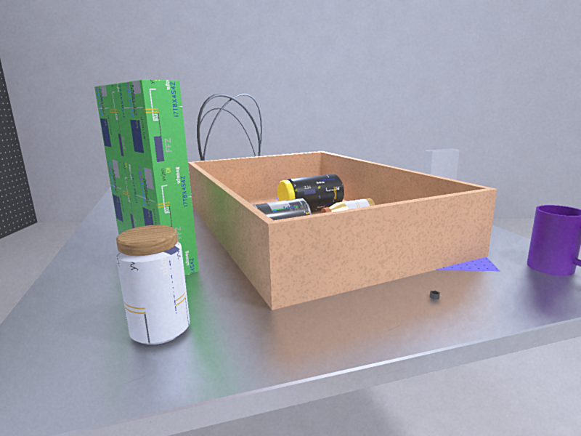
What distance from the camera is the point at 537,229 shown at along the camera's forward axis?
0.592 m

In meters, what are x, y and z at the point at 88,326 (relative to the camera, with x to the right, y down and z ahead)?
(-0.254, 0.137, 0.478)

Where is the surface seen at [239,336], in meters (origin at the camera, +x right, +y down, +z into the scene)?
(-0.061, 0.140, 0.450)

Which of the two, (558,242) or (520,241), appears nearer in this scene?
(558,242)

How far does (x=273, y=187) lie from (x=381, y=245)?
59.2 centimetres

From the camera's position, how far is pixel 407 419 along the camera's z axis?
139.9 cm

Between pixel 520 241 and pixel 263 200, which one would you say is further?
pixel 263 200

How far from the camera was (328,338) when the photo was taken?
0.443 metres

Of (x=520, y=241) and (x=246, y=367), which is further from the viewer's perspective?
(x=520, y=241)

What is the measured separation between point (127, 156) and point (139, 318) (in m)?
0.292

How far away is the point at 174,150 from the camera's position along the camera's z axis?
0.559 m

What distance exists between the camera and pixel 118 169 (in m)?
0.650

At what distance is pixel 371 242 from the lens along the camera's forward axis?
1.787 ft

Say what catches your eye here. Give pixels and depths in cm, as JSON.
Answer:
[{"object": "box", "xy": [148, 158], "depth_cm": 54.7}, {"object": "jar", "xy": [313, 190], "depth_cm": 88.8}]

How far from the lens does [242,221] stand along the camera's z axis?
1.901ft

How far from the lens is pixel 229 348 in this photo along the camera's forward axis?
429mm

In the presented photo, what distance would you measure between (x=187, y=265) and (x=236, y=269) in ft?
0.258

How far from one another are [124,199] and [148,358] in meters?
0.333
